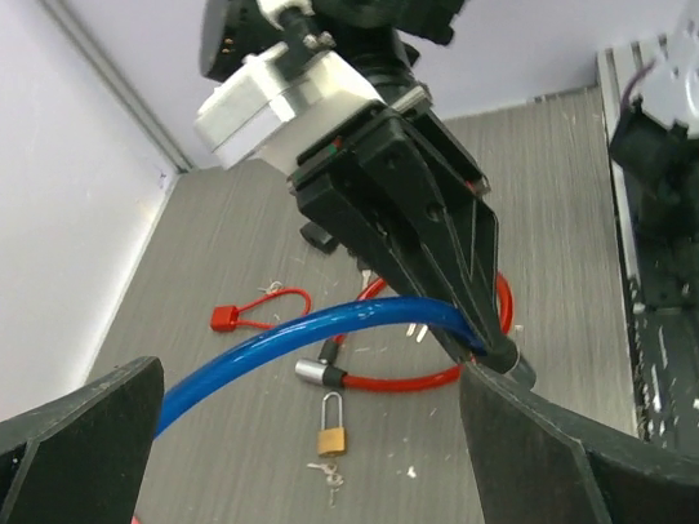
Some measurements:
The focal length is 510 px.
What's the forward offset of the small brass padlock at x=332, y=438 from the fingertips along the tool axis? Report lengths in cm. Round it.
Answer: 15 centimeters forward.
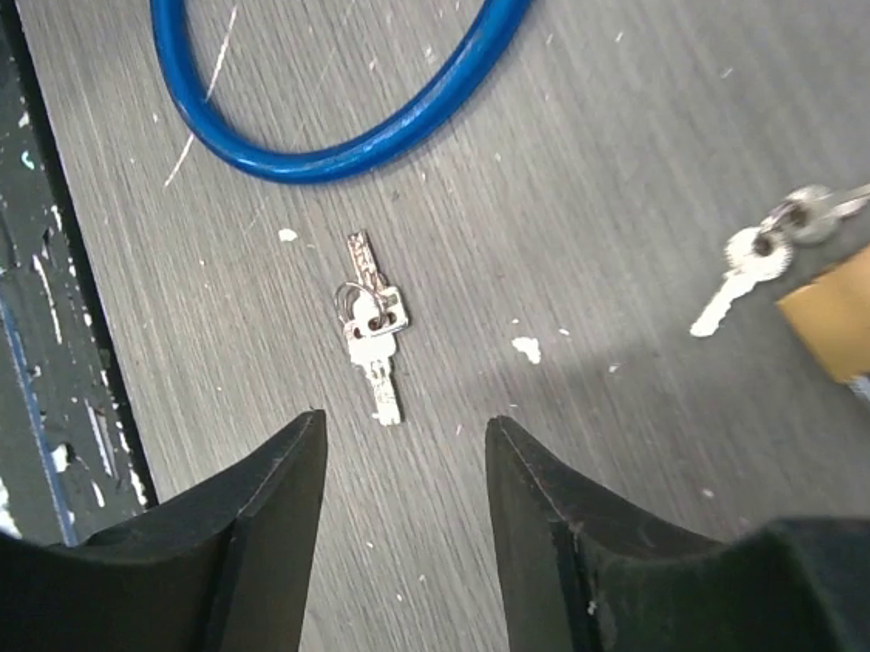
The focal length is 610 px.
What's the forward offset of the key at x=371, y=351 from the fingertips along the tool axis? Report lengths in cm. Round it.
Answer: 6 centimeters forward.
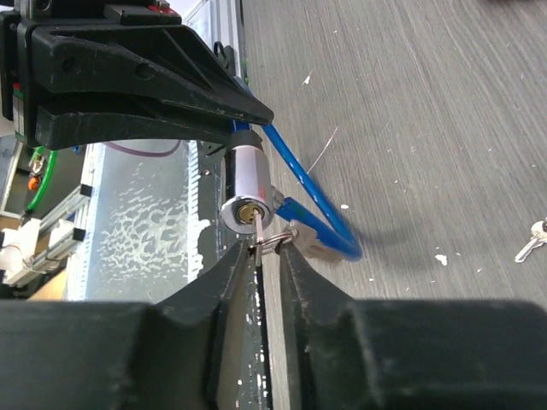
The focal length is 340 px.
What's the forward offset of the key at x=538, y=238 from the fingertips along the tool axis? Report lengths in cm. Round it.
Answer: 5 centimeters forward.
